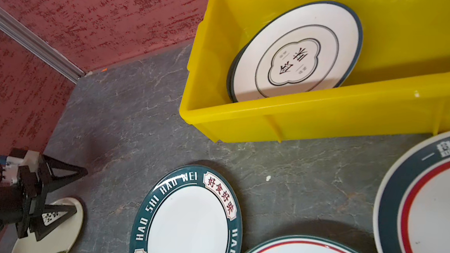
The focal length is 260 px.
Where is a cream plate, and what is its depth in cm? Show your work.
Pixel: (301, 54)
Edge pixels: (235, 58), (361, 39)
Size in the image = √((361 - 235)² + (58 - 39)²) = 127 px
True size ≈ 18.0 cm
Depth = focal length · true size / size in the image = 260 · 18.0 / 127 = 36.9 cm
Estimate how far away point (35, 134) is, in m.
0.775
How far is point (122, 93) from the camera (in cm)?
64.5
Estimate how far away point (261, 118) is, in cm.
29.9
